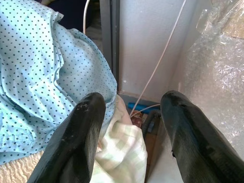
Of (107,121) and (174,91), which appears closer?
(174,91)

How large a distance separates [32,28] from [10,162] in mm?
159

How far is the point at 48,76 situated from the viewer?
7.10 inches

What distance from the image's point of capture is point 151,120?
952 millimetres

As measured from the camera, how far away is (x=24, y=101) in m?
0.163

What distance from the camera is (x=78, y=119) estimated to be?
67mm

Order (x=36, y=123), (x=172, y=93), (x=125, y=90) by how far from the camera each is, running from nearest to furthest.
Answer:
(x=172, y=93) < (x=36, y=123) < (x=125, y=90)

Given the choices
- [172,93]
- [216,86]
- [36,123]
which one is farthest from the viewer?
[216,86]

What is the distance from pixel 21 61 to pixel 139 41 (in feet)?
2.324

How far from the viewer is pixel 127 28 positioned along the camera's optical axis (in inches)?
31.24

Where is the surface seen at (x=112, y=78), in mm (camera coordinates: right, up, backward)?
(-18, 20, -258)

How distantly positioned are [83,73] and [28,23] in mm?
91

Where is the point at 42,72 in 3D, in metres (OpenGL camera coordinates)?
(-0.095, 0.022, -0.181)

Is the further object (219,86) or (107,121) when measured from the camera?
(107,121)

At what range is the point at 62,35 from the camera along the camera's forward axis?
211mm

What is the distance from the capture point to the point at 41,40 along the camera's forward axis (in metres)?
0.192

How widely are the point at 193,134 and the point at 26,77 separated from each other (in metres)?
0.180

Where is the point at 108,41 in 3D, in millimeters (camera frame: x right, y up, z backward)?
(-79, 255, -807)

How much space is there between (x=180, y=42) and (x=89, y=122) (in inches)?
30.49

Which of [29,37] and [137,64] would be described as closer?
[29,37]

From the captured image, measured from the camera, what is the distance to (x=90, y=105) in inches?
3.12

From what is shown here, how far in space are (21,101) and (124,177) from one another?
16.9 centimetres

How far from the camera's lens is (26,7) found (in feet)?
0.659
